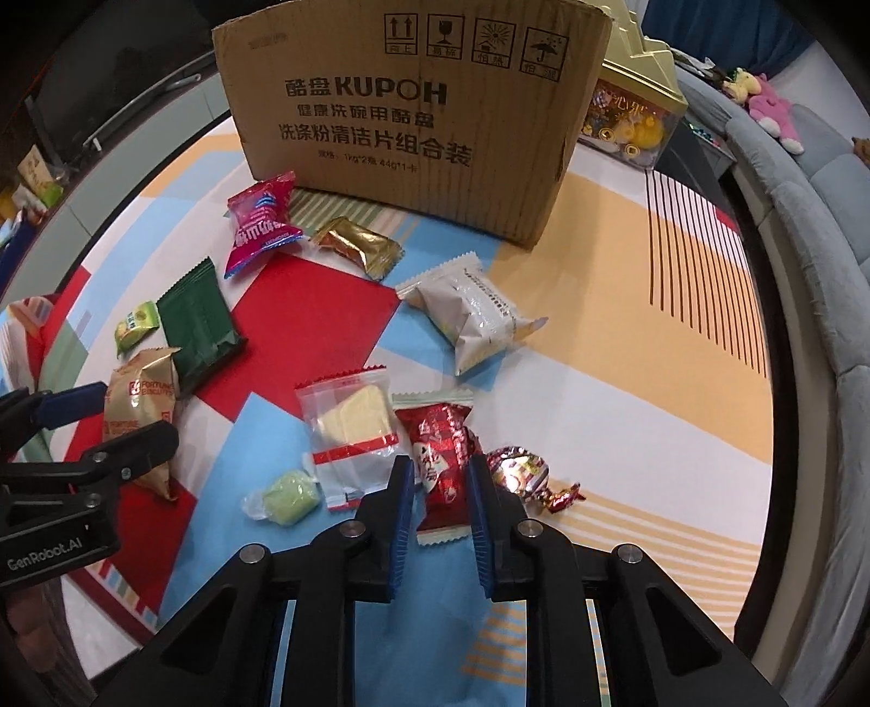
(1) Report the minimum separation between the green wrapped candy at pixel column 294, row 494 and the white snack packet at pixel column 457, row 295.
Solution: 7.8 cm
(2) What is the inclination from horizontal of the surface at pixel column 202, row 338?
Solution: 2 deg
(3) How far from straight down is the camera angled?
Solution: 26 deg
